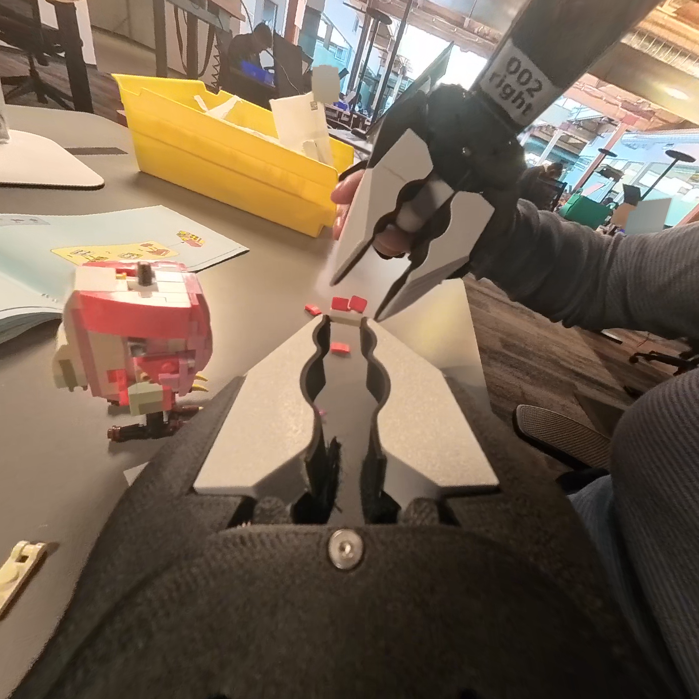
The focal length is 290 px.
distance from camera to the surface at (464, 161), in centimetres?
approximately 17.2cm
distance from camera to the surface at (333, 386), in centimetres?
approximately 23.3cm
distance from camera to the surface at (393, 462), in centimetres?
approximately 6.9cm
